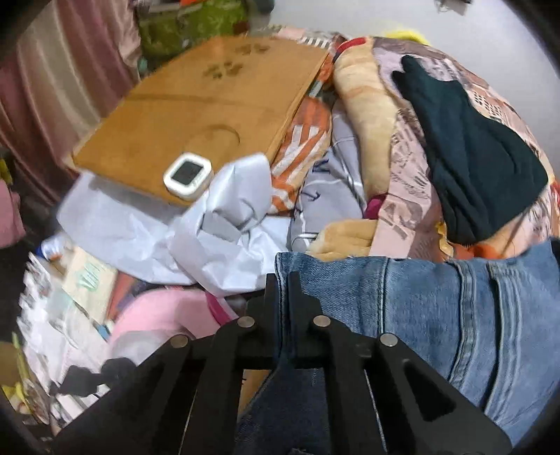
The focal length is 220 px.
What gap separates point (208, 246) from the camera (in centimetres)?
16.0

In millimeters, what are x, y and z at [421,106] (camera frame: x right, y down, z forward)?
(213, -181, 235)

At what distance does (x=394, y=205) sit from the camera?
0.564 ft

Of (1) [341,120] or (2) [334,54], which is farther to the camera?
(2) [334,54]

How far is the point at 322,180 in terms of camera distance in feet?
0.812

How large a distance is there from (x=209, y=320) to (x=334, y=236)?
0.471 ft

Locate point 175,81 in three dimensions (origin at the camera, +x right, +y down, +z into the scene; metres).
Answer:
(-0.191, -0.264, 0.291)

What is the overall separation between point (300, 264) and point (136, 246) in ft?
0.821

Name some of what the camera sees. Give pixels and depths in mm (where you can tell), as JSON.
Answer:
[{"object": "small white clock", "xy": [188, 173], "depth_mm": 190}, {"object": "printed blanket", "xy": [395, 195], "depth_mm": 189}, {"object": "dark folded garment", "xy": [469, 168]}, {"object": "jeans", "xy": [437, 315], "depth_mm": 86}, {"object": "wooden lap tray", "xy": [209, 104], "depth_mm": 257}]

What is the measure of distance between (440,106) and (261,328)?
0.389 m

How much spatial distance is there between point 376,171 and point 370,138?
0.045 meters

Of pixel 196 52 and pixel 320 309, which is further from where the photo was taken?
pixel 196 52

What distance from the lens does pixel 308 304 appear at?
0.290 ft

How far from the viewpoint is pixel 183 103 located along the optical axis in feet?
0.849

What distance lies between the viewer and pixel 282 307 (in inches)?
3.84

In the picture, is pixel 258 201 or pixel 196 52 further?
pixel 196 52

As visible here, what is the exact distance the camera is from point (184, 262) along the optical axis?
16.9 cm

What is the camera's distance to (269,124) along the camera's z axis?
24.4 cm
